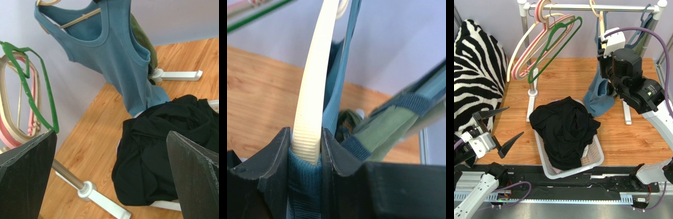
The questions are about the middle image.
Operator: How far is the point at (x=278, y=108) from the point at (x=355, y=46)? Use cm. Leave out the unit.
Robot: 31.0
Operator: The point at (x=330, y=138) is how far from the camera? Use cm. Leave out the unit.
Robot: 11.5
Operator: Ranking the point at (x=269, y=200) and the point at (x=258, y=84) by distance from the camera, which comes out farther?
Robot: point at (x=258, y=84)
Operator: Relative to the point at (x=246, y=170), how far back does the point at (x=285, y=33) sit? Use cm. Leave out the unit.
Robot: 53.6
Operator: Let me know the depth of the point at (x=278, y=108). Use cm. Leave out the unit.
Robot: 61.8
Operator: Can you tell how far the point at (x=355, y=46) is from the camera? Use cm. Leave out the unit.
Robot: 62.3
